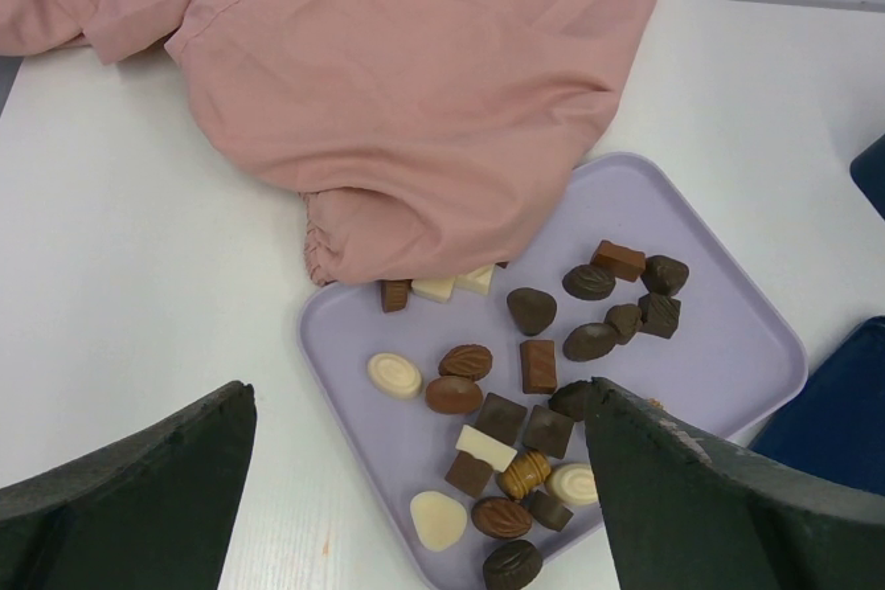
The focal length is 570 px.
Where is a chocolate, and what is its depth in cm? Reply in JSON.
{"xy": [531, 304], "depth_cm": 38.1}
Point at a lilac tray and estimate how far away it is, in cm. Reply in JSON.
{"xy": [722, 373], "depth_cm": 39.5}
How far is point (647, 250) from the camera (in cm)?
42.7
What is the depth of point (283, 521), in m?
0.344
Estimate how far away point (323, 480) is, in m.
0.355
